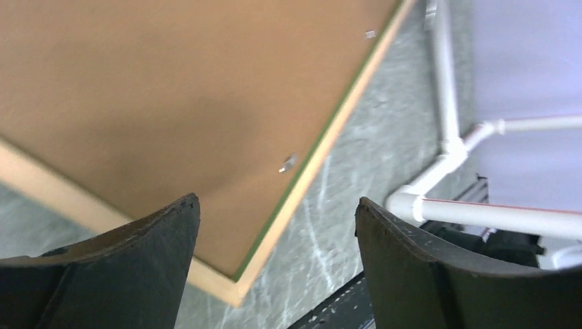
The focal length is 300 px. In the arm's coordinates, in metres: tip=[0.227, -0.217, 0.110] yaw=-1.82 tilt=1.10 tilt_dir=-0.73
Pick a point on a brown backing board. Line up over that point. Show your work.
Brown backing board: pixel (166, 96)
Going straight down, the gripper lands at: (200, 191)
Gap right in the picture: about -0.027 m
Gap up in the picture: about 0.063 m
Picture right, in the arm's axes = (cos(yaw), sin(yaw)) = (cos(-1.82), sin(-1.82)) = (-0.247, -0.969)
Picture up, in the arm's axes = (-sin(yaw), cos(yaw)) = (0.969, -0.247)
Move = gap right * picture right + gap up * picture up = -0.027 * (-0.247, -0.969) + 0.063 * (0.969, -0.247) = (0.068, 0.011) m
Target = tip + move = (0.227, -0.217) + (0.068, 0.011) = (0.295, -0.206) m
Distance to move = sqrt(0.068^2 + 0.011^2) = 0.069 m
Lined up to begin with (within 0.02 m)? 0.069 >= 0.02, so no
